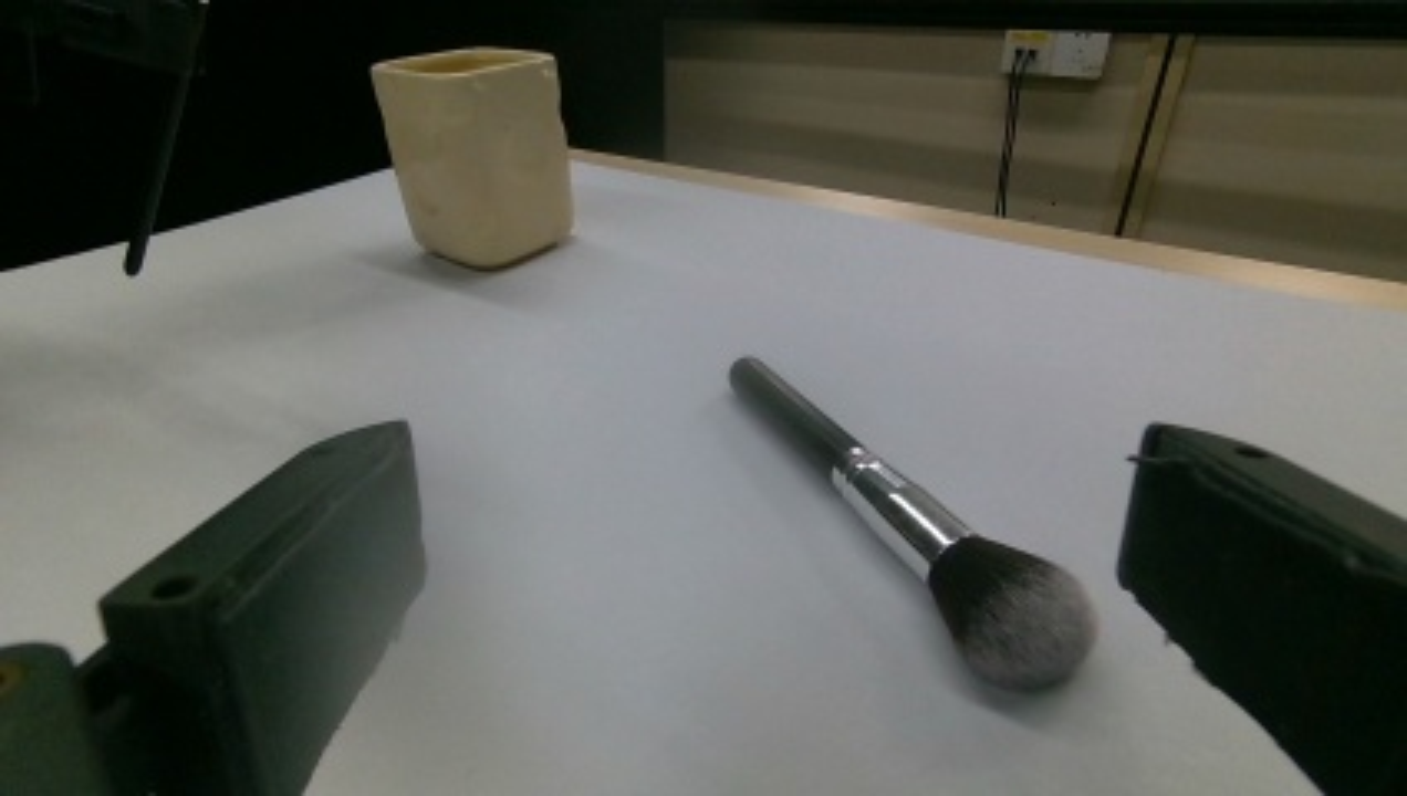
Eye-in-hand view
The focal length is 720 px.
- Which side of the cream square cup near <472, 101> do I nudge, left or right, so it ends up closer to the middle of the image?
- left
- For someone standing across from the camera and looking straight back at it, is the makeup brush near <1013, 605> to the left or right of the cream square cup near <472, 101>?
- left
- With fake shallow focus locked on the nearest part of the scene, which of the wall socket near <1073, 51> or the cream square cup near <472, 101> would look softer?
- the wall socket
